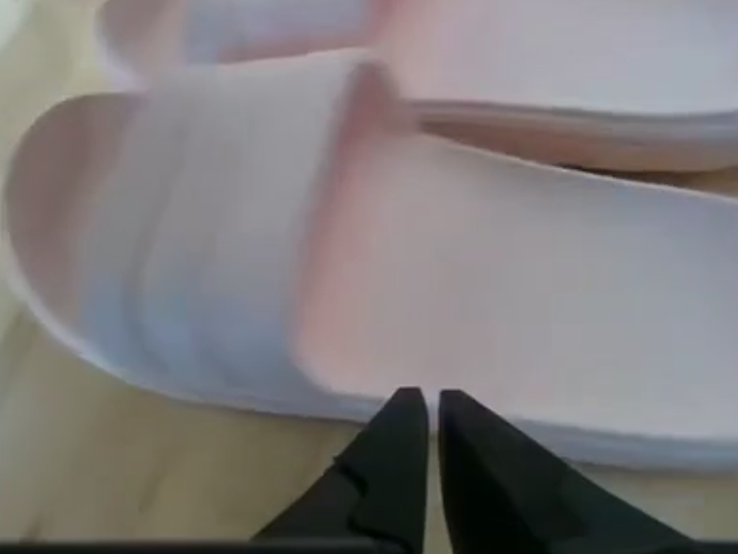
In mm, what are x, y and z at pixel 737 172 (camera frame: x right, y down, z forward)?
(129, -37, 216)

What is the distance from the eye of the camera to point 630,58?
203 mm

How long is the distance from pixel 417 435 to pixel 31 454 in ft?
0.534

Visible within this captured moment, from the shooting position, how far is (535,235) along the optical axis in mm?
180

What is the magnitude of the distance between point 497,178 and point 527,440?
123mm

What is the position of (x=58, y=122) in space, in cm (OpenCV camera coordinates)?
(-8.6, -4.3, 17.3)

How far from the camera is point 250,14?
0.214 m

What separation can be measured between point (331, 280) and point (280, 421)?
0.163 feet

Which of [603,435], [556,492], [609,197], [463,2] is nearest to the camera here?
[556,492]

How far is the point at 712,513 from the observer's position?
16.3 cm

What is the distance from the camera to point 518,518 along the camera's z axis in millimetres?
61

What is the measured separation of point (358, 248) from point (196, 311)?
5.3cm

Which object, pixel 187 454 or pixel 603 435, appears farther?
pixel 187 454

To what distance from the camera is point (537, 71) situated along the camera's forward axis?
0.204 metres

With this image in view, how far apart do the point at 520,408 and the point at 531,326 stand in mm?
23

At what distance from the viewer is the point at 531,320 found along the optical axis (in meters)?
0.167

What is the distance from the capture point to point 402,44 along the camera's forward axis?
8.51 inches

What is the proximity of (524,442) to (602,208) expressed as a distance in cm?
11.9

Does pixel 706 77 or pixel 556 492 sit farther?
pixel 706 77

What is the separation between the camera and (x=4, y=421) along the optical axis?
200 mm

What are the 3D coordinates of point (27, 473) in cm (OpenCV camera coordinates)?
(-10.7, 6.2, 19.1)

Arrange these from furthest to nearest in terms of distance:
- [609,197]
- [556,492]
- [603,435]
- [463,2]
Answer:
1. [463,2]
2. [609,197]
3. [603,435]
4. [556,492]
